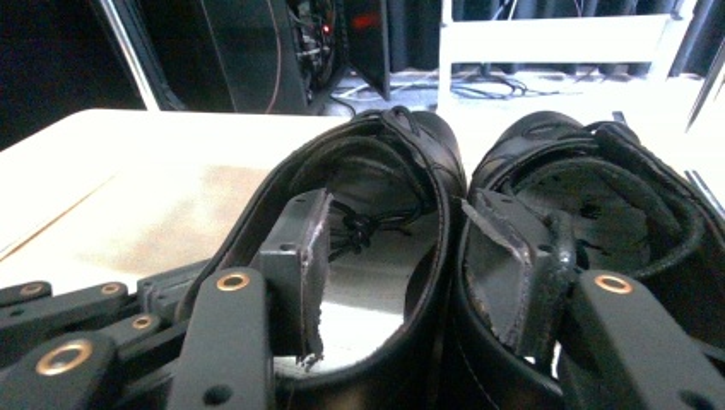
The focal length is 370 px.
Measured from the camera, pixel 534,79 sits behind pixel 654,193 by 1951 mm.
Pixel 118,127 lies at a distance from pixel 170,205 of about 205 mm.
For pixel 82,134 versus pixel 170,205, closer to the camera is pixel 170,205.
